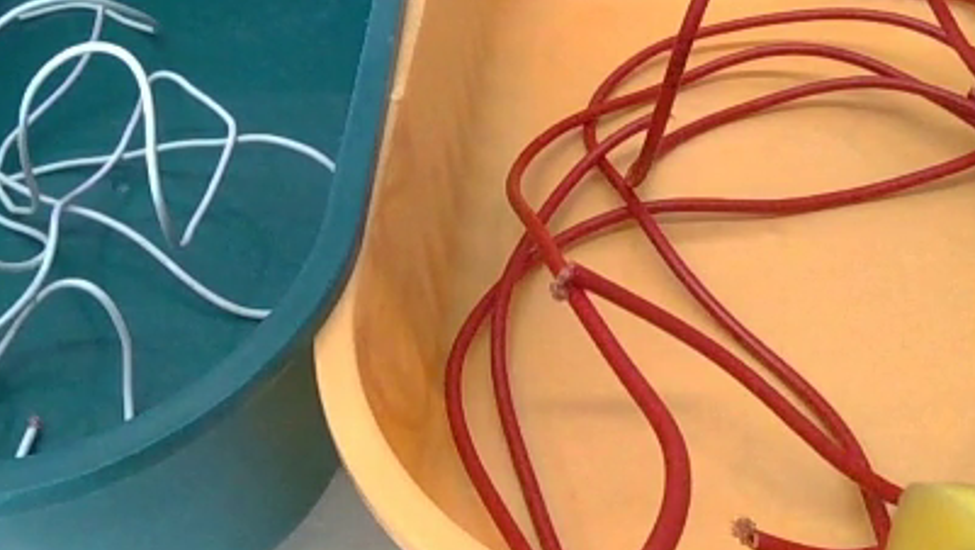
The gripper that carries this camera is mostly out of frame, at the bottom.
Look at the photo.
If I want the fingers aimed exactly at the orange bin located at <438, 66>, how do I shift them without going forward? I need it in centimetres.
right by 0.5 cm, then up by 0.5 cm

Quick one: depth of the orange bin located at <438, 66>? I need it in centimetres.
20.0 cm

